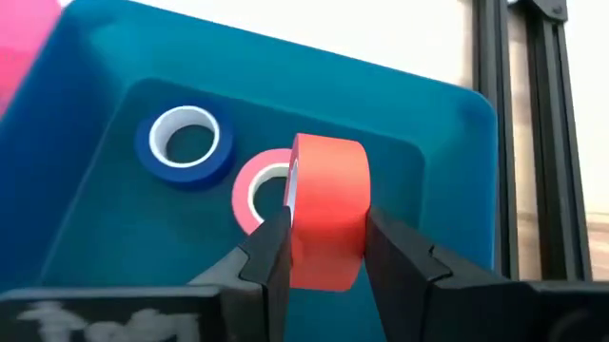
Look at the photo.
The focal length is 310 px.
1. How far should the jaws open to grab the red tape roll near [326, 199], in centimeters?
2.3 centimeters
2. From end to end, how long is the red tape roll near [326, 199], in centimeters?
5.3 centimeters
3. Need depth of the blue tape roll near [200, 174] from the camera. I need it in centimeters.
18.9 centimeters
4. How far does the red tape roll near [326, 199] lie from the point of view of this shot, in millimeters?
96 millimeters
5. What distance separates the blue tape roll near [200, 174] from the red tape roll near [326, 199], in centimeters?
11.6 centimeters
